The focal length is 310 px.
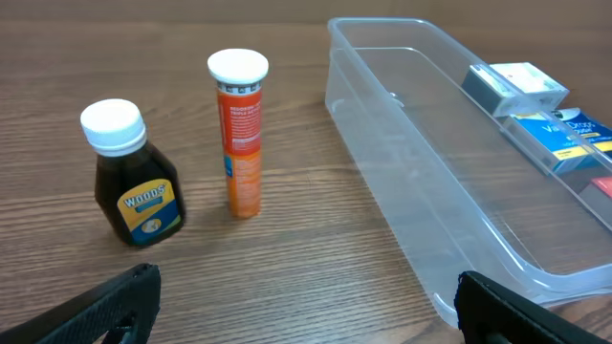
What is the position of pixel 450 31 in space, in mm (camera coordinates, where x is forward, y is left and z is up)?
(631, -294, 292)

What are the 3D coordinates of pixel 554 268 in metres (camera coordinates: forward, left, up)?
(0.263, -0.212, -0.081)

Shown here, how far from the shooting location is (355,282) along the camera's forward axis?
0.773 feet

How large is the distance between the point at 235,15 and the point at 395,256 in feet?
1.603

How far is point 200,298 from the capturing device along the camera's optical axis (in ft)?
0.704

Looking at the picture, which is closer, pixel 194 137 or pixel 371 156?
pixel 371 156

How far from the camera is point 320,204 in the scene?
284mm

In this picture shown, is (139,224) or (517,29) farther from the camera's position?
(517,29)

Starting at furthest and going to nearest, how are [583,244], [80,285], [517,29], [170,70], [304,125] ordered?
[517,29]
[170,70]
[304,125]
[583,244]
[80,285]

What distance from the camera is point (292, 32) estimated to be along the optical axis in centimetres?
54.1

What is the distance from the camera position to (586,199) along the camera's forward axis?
24.0 cm

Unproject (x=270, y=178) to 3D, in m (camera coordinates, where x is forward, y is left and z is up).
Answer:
(0.299, 0.036, -0.005)

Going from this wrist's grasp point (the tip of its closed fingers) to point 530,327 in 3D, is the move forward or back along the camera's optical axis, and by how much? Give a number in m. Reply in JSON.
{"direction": "back", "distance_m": 0.030}

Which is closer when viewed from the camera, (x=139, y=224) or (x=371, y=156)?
(x=139, y=224)

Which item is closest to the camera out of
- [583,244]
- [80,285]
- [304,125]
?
[80,285]

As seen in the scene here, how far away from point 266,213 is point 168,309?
0.102 metres

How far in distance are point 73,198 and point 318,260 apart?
0.212 metres

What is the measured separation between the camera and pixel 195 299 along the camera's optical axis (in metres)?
0.214

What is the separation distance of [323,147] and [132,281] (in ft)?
0.889

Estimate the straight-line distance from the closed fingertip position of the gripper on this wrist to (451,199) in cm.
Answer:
13.8

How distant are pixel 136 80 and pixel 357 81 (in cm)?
28.1

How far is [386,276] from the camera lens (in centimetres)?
24.2

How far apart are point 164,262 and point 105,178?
0.079 meters

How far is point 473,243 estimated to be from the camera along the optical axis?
0.183 metres

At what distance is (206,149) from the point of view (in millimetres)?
316

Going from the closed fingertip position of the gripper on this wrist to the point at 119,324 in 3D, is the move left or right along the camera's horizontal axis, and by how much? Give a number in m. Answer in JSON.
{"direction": "left", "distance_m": 0.046}

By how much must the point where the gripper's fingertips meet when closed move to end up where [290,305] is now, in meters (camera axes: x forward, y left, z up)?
(0.123, 0.011, -0.059)
